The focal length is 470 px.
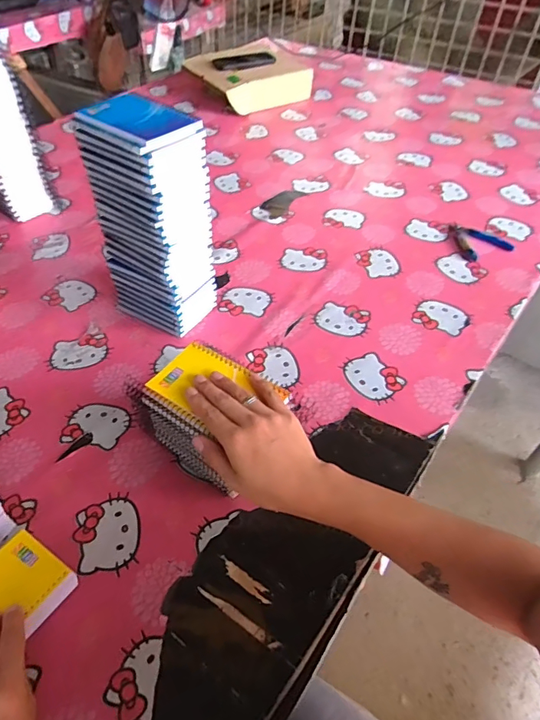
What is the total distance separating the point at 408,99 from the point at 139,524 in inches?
58.26

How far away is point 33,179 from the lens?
0.94m

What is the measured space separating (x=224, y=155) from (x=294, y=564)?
3.301ft

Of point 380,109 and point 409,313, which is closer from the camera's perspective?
point 409,313

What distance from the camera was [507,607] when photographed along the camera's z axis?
0.38 m

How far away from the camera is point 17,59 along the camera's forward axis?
2.11m

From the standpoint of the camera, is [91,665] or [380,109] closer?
[91,665]

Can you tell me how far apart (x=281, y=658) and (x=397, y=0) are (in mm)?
1946

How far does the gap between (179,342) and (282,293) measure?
20.0 centimetres

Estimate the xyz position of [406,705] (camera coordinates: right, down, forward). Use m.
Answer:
(0.358, 0.901, 1.160)

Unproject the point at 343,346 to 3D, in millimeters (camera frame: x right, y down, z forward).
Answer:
(110, -17, 728)

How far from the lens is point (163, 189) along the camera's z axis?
0.57 m

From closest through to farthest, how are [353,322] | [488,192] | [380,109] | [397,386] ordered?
[397,386] < [353,322] < [488,192] < [380,109]

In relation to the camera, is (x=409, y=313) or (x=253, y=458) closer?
(x=253, y=458)

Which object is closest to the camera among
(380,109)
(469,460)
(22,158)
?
(22,158)

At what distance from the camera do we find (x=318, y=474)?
42.1cm

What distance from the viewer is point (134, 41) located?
2321 millimetres

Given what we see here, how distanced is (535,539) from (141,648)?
4.953 ft

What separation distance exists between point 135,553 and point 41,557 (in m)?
0.10

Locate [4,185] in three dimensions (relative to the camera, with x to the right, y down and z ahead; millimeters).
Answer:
(-506, -328, 894)

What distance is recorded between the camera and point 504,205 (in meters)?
1.05

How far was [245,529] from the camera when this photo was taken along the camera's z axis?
51.2 cm

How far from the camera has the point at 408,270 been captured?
2.845ft
